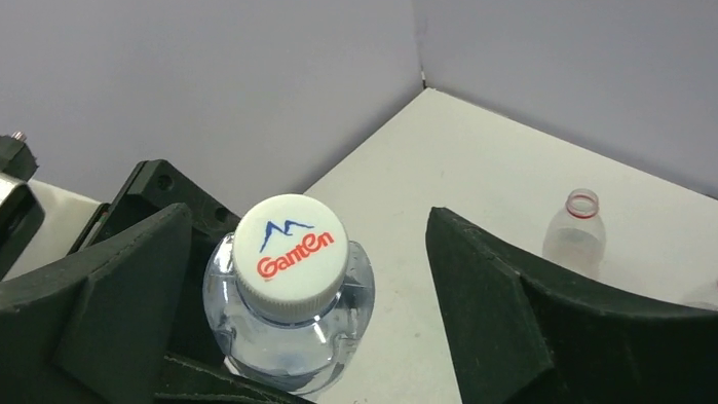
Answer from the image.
distance gripper fingertips→the red-lettered label? Roughly is fine. Tell me briefly. The red-lettered label is located 3cm from the end effector's fingertips.
Give the distance from the end effector fingertips to the white Ganten cap. Roughly is fine. Tell me briefly. The gap between the jaw tips and the white Ganten cap is about 3cm.
